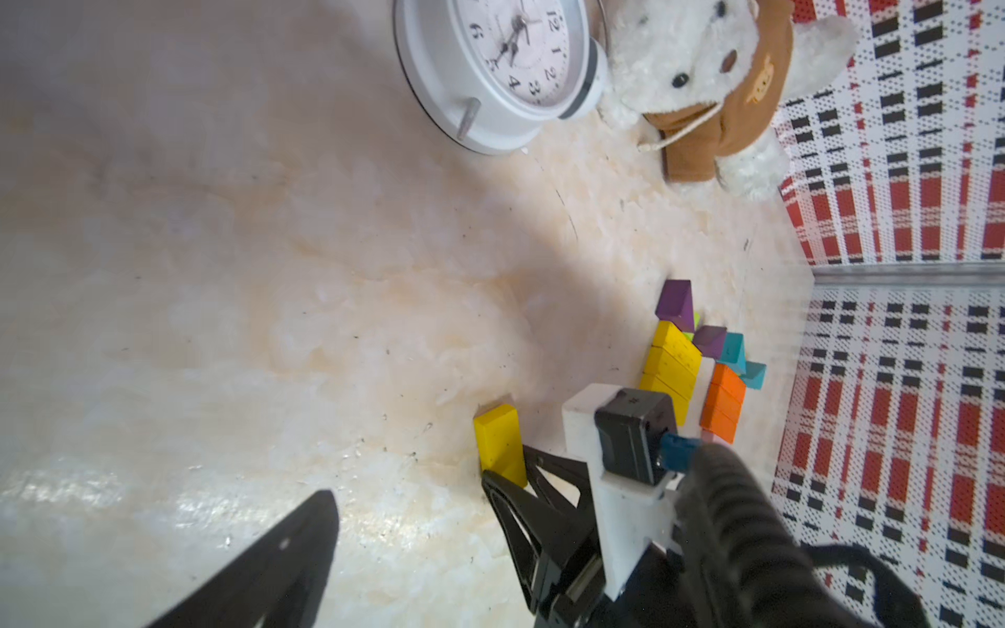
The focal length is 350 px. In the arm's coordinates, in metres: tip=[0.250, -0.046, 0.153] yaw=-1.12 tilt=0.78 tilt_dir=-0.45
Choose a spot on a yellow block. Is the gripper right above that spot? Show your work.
Yellow block: pixel (497, 426)
Spot straight below the gripper: (360, 400)
Gap right in the image ≈ 0.092 m
Gap up in the image ≈ -0.030 m
Image right, in the arm's axes = (cos(yaw), sin(yaw)) = (cos(-1.12), sin(-1.12)) = (0.436, -0.900)
Image up, in the arm's axes = (-sin(yaw), cos(yaw)) = (0.900, 0.436)
Move = gap right × image right + gap up × image up = 0.092 × (0.436, -0.900) + (-0.030) × (0.900, 0.436) = (0.013, -0.096) m
Goal = tip + move = (0.250, -0.046) + (0.013, -0.096) = (0.263, -0.142) m
Distance to move = √(0.013² + (-0.096)²) = 0.097 m
Lined up (within 0.02 m)? 0.097 ≥ 0.02, so no
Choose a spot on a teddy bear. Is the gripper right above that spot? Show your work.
Teddy bear: pixel (706, 62)
Spot straight below the gripper: (360, 400)
Gap right in the image ≈ 0.222 m
Gap up in the image ≈ 0.220 m
Image right, in the arm's axes = (cos(yaw), sin(yaw)) = (cos(-1.12), sin(-1.12)) = (0.436, -0.900)
Image up, in the arm's axes = (-sin(yaw), cos(yaw)) = (0.900, 0.436)
Move = gap right × image right + gap up × image up = 0.222 × (0.436, -0.900) + 0.220 × (0.900, 0.436) = (0.295, -0.104) m
Goal = tip + move = (0.250, -0.046) + (0.295, -0.104) = (0.545, -0.150) m
Distance to move = √(0.295² + (-0.104)²) = 0.313 m
Lined up (within 0.02 m)? 0.313 ≥ 0.02, so no
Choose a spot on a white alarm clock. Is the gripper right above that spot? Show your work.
White alarm clock: pixel (504, 64)
Spot straight below the gripper: (360, 400)
Gap right in the image ≈ 0.064 m
Gap up in the image ≈ 0.179 m
Image right, in the arm's axes = (cos(yaw), sin(yaw)) = (cos(-1.12), sin(-1.12)) = (0.436, -0.900)
Image up, in the arm's axes = (-sin(yaw), cos(yaw)) = (0.900, 0.436)
Move = gap right × image right + gap up × image up = 0.064 × (0.436, -0.900) + 0.179 × (0.900, 0.436) = (0.189, 0.020) m
Goal = tip + move = (0.250, -0.046) + (0.189, 0.020) = (0.439, -0.026) m
Distance to move = √(0.189² + 0.020²) = 0.190 m
Lined up (within 0.02 m)? 0.190 ≥ 0.02, so no
